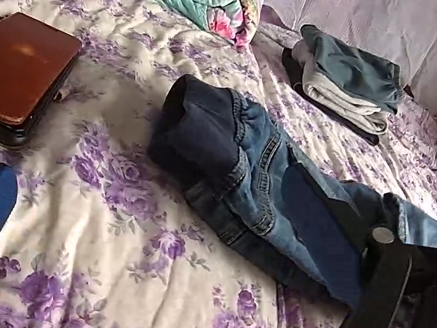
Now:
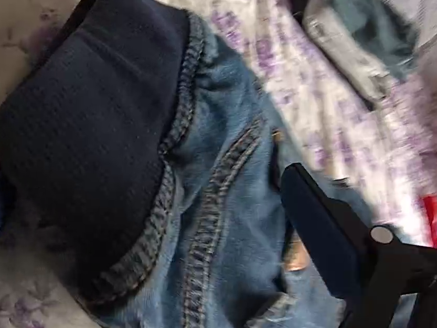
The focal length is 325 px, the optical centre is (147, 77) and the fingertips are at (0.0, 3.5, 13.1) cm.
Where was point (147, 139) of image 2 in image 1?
[229, 135]
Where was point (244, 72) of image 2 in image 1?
[261, 114]
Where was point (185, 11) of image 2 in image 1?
[225, 90]
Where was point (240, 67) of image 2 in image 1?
[260, 109]
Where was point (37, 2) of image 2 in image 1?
[141, 97]
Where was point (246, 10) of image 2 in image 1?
[257, 89]
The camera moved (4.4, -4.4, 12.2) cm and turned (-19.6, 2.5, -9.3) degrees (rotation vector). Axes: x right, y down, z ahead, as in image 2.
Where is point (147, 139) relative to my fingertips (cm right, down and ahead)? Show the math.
In image 1: (229, 135)
Lens distortion: small
Corrected for the turn = (229, 135) rotated by (19.6, -2.5, 9.3) degrees = (212, 34)
Shift in y = 34 - 139 = -105 px
Pixels from centre = 34 - 77 = -43 px
Depth = (focal length * move down - pixels from centre * move ahead) / shift = (325 * (-4.4) - (-43) * 12.2) / (-105) = (-1430 - (-524.6)) / (-105) = -905.4 / (-105) = 8.6 cm
Right of the camera = (x - centre x) * depth / focal length = (147 - 147) * 8.6 / 325 = 0.0 cm
Down from the camera = (y - centre y) * depth / focal length = (139 - 77) * 8.6 / 325 = 1.6 cm
Offset = (right, down, depth) - fingertips = (0.0, 1.6, 8.6) - (0.0, 3.5, 13.1) = (0.0, -1.9, -4.5) cm
Between the fingers? no
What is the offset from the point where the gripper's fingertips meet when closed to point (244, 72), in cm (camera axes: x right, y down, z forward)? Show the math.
In image 1: (261, 114)
Lens distortion: too large to triangulate
Depth by eye: about 13.9 cm
Right of the camera: about 4.3 cm
Down from the camera: about -0.2 cm
Offset = (right, down, depth) - fingertips = (4.3, -0.2, 13.9) - (0.0, 3.5, 13.1) = (4.3, -3.7, 0.8) cm
Between the fingers? no
